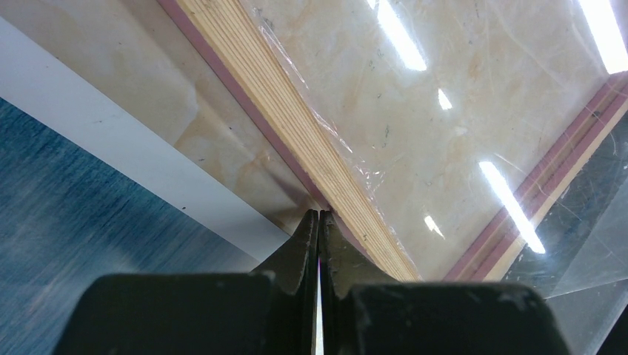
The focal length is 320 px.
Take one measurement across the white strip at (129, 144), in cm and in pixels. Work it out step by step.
Physical size ≈ 1.7 cm
Endpoints: (113, 167), (144, 126)
Size in the image = √((144 - 113)² + (167 - 126)²) = 51 px
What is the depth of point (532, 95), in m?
0.233
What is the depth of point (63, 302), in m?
0.107
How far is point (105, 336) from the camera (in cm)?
3.0
